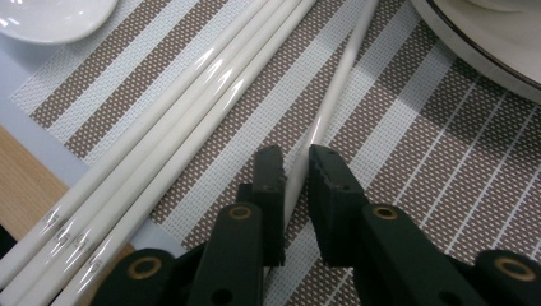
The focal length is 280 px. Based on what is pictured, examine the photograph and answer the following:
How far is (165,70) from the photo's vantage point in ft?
0.410

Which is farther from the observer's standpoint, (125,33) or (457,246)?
(125,33)

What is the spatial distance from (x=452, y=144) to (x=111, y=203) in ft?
0.458

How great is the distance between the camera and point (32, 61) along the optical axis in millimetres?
128

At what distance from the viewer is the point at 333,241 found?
0.239 feet

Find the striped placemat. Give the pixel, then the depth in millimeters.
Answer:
[408,158], 113 millimeters

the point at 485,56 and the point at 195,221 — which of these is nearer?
the point at 485,56

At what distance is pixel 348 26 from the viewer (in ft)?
0.417

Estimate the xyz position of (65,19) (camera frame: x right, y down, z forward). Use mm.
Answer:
(-89, -58, 120)

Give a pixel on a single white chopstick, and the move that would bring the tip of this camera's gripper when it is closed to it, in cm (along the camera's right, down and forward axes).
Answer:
(338, 82), offset (2.1, -3.7, 0.7)

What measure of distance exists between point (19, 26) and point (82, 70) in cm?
2.5

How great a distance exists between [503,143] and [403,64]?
0.169 ft

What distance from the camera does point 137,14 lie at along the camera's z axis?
13.2 centimetres

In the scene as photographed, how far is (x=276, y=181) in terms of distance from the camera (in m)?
0.076

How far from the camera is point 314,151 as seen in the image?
9.0 centimetres

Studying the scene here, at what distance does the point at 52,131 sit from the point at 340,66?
12.9 cm

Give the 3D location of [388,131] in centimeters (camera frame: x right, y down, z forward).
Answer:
(4.9, -0.9, 11.5)

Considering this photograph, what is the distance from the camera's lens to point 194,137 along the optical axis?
0.374 feet

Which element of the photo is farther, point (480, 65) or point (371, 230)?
point (480, 65)
